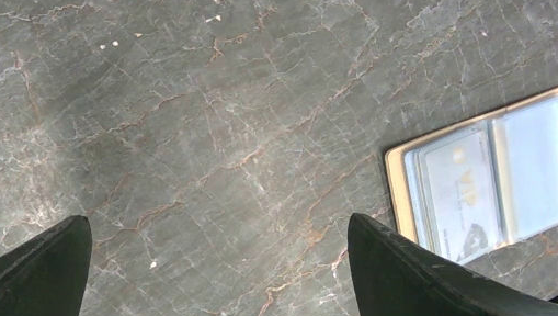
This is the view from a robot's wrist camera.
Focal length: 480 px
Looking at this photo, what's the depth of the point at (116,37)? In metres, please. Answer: Approximately 0.26 m.
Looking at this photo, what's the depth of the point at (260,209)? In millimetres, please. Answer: Approximately 303 mm.
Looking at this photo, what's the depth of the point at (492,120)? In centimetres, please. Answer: Approximately 35 cm.
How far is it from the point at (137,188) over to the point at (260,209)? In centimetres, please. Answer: Approximately 8 cm.
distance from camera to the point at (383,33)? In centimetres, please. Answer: Approximately 31 cm.
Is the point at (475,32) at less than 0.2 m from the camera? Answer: No.
